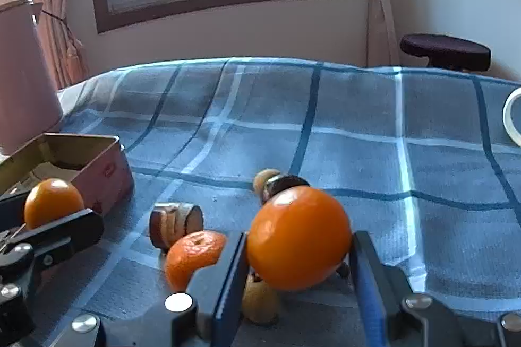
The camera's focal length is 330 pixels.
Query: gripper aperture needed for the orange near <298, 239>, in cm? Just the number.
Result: 3.8
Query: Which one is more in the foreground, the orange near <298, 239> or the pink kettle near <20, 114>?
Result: orange
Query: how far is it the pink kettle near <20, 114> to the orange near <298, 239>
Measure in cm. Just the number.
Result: 50.0
